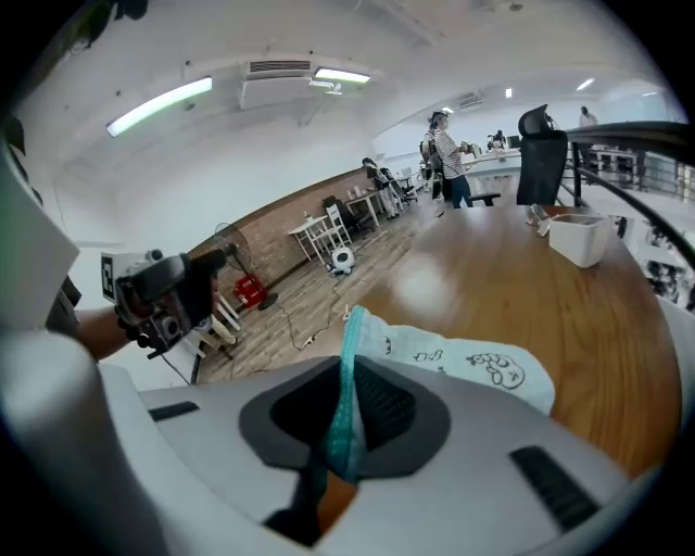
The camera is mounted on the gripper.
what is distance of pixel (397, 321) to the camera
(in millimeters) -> About 277 millimeters.
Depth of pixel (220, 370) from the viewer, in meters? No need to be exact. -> About 1.55 meters.
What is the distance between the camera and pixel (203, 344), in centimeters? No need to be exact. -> About 221 centimeters.
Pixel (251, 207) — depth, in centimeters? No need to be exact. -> About 263 centimeters.
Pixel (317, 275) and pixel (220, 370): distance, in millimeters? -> About 1953 millimeters.
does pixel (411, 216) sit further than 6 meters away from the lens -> No.
